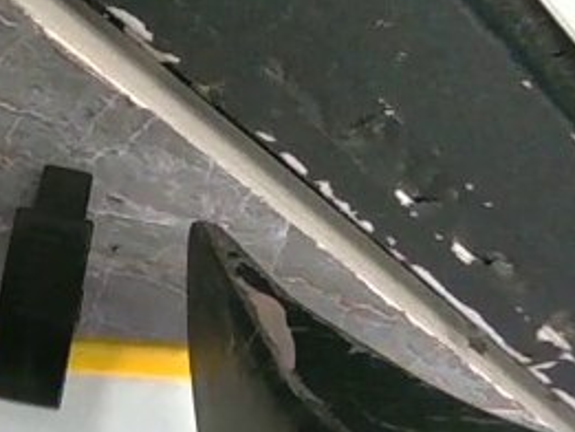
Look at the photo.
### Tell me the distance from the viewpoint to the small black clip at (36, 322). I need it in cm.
Around 14.9 cm.

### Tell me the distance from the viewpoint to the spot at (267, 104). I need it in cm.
Around 16.2 cm.

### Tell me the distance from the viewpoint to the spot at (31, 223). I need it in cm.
Around 14.9 cm.

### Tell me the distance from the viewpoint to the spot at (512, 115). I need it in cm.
Around 17.2 cm.

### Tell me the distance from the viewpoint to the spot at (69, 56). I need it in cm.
Around 14.9 cm.

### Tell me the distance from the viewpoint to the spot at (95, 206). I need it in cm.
Around 17.3 cm.

